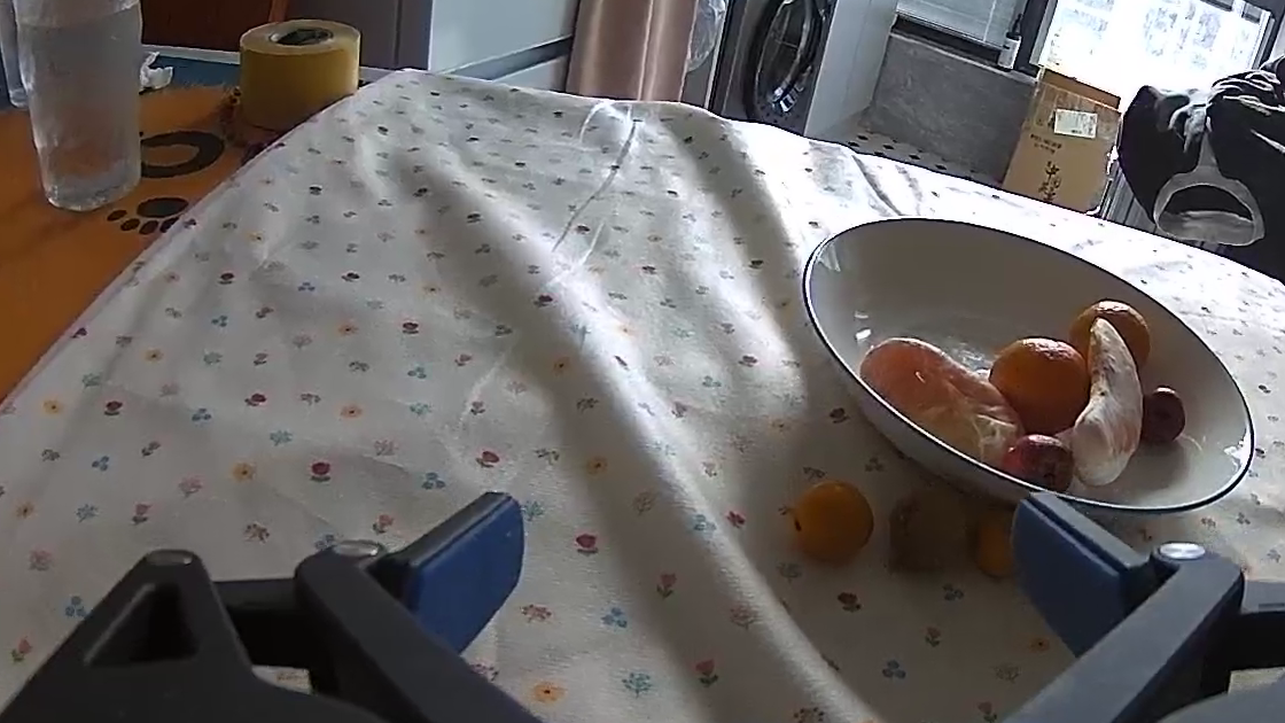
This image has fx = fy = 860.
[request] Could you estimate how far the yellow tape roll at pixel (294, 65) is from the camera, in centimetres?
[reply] 43.6
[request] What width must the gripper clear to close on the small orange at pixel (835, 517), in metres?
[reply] 0.025
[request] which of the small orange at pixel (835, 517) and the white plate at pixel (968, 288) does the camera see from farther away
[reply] white plate
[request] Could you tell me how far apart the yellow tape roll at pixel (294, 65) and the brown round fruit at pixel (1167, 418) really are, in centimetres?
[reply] 50.2
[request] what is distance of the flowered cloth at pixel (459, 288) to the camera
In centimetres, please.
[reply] 34.7
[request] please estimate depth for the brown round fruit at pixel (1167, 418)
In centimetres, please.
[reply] 34.1
